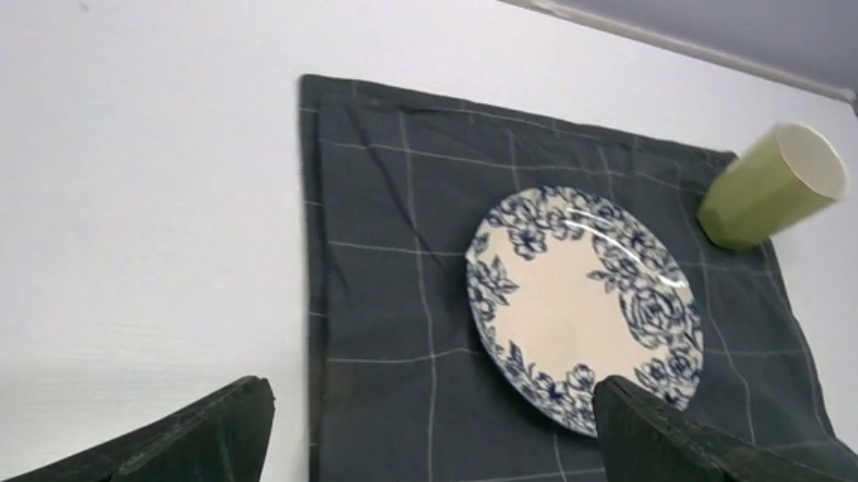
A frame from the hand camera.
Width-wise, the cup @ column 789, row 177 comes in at 77 mm.
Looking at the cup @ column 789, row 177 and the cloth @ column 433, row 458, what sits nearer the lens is the cloth.
